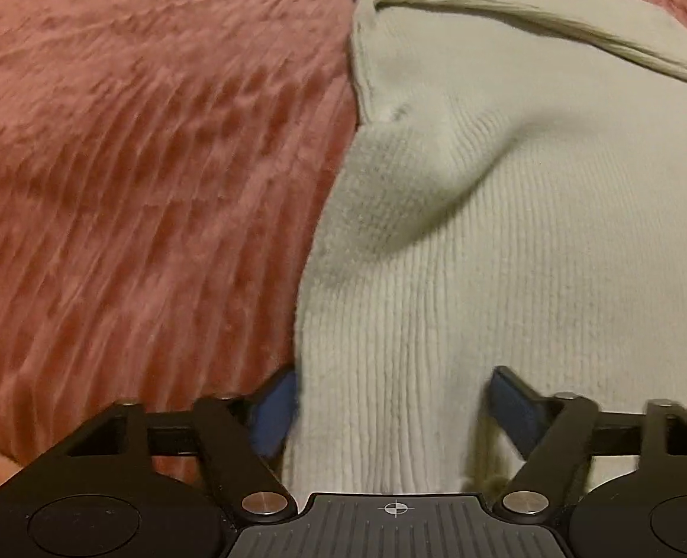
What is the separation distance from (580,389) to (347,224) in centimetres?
11.4

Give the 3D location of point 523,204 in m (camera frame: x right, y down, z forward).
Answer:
(0.080, -0.034, 0.185)

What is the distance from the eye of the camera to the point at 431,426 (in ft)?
0.482

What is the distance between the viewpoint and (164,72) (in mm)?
236

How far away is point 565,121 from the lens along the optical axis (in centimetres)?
21.0

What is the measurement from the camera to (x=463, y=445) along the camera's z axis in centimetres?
14.8

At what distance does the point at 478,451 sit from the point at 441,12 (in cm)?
28.9

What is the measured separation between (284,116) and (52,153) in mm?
135

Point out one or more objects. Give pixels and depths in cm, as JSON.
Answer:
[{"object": "pink ribbed blanket", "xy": [115, 155], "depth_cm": 20.6}, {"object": "pale ribbed knit sweater", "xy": [541, 245], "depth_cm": 17.7}]

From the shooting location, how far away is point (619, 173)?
19.9 centimetres

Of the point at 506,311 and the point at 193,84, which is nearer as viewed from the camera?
the point at 506,311

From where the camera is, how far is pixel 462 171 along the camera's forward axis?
0.184 m

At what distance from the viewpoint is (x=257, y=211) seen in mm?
190

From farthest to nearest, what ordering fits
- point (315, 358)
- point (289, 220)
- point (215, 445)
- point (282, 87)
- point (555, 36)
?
point (555, 36) → point (282, 87) → point (289, 220) → point (315, 358) → point (215, 445)

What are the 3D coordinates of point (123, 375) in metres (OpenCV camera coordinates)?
(-0.089, 0.038, 0.159)

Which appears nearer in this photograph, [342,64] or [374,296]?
[374,296]

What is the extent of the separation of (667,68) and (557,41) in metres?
0.125

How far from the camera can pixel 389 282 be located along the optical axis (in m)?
0.168
